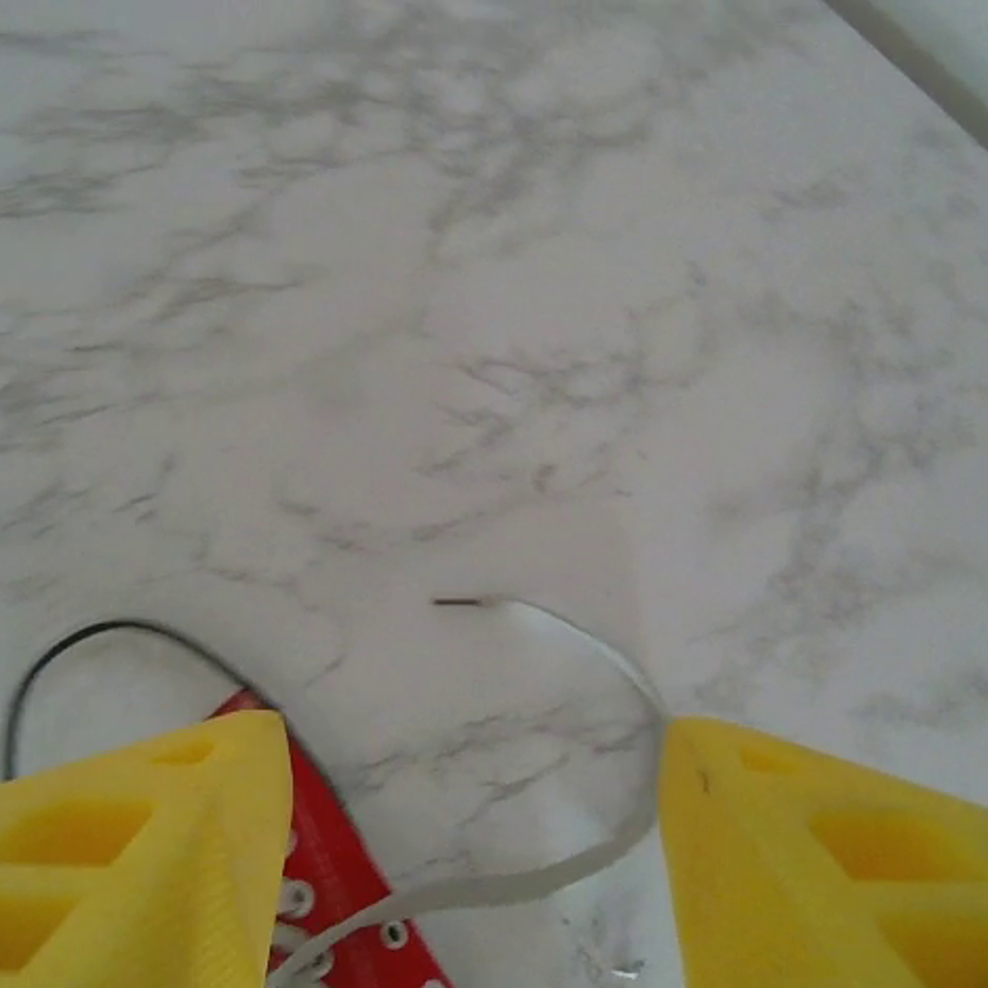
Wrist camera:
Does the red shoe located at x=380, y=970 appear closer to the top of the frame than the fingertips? No
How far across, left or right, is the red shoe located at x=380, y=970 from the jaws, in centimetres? Left by 2.5 centimetres
